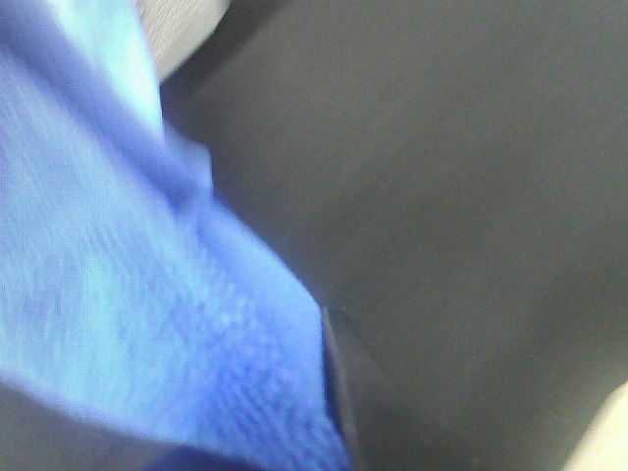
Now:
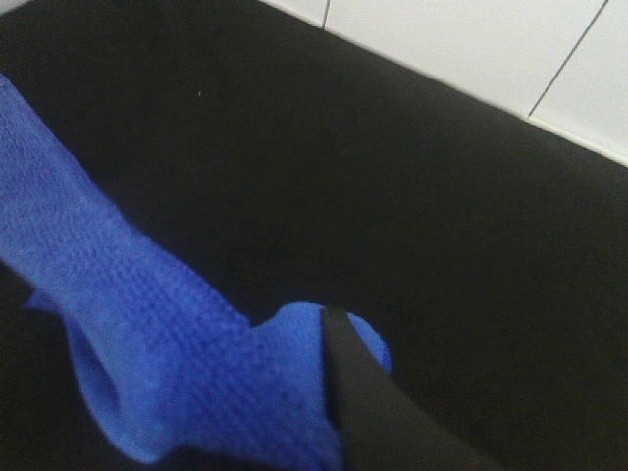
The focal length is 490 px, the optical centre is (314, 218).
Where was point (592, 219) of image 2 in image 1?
out of view
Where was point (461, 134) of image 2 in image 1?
out of view
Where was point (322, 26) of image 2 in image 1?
out of view
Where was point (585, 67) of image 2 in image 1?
out of view
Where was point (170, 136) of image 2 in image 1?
out of view
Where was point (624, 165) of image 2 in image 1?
out of view
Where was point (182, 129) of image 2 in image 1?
out of view
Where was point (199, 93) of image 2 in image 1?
out of view
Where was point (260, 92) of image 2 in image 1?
out of view
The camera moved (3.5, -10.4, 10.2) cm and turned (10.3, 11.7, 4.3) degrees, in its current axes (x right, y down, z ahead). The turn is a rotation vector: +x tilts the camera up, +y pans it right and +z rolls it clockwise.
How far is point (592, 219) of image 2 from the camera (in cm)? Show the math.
Same point in image 1: out of view, so can't triangulate
Depth ≈ 69.4 cm
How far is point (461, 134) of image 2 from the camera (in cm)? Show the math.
Same point in image 1: out of view, so can't triangulate
Depth ≈ 75.9 cm
